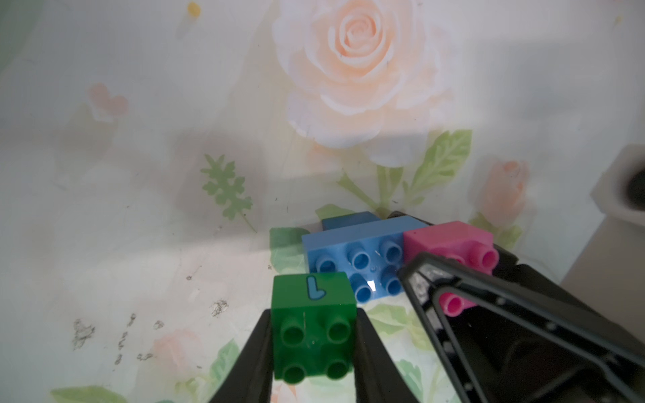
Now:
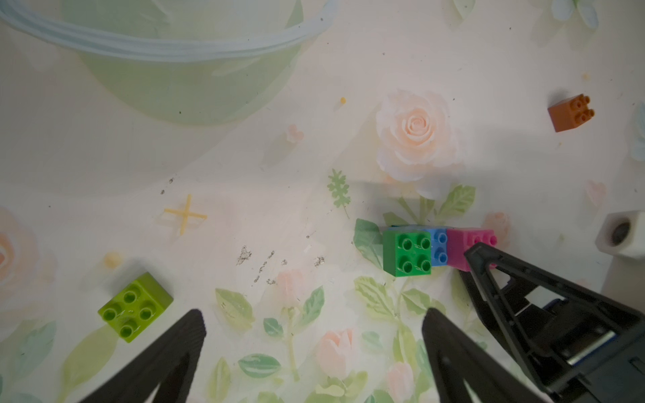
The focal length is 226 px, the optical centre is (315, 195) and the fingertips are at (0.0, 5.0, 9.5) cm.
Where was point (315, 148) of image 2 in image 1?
[161, 123]
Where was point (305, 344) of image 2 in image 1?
out of view
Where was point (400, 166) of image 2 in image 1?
[335, 121]
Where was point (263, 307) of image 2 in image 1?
[143, 392]
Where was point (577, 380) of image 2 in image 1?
out of view
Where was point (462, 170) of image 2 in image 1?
[448, 105]
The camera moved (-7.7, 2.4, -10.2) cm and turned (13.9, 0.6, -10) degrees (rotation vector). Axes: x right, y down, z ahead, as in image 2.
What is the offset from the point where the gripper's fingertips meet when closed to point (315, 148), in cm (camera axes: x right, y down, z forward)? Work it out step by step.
In image 1: (161, 123)
Lens distortion: small
Without the rotation = (161, 123) rotated by (-13.9, -0.6, 10) degrees = (176, 155)
Shift in x = 176 − 315 = -139 px
Pixels from centre = 176 − 315 = -139 px
Depth = (focal length × move right − pixels from centre × move ahead) / shift = (226 × (-7.7) − (-139) × (-10.2)) / (-139) = (-1740.2 − 1417.8) / (-139) = -3158 / (-139) = 22.7 cm
Right of the camera ≈ 0.0 cm
Down from the camera ≈ -4.4 cm
From the fingertips = (right, down, depth) − fingertips = (0.0, -4.4, 22.7) − (0.0, 5.0, 9.5) = (0.0, -9.4, 13.2) cm
If I closed now, would that point be between the fingertips? no
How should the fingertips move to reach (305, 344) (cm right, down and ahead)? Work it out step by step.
In image 1: out of view, so can't triangulate
Depth ≈ 21.6 cm
Right of the camera ≈ -1.0 cm
Down from the camera ≈ 13.4 cm
From the fingertips = (right, down, depth) − fingertips = (-1.0, 13.4, 21.6) − (0.0, 5.0, 9.5) = (-1.0, 8.4, 12.1) cm
If I closed now, would that point be between the fingertips? no
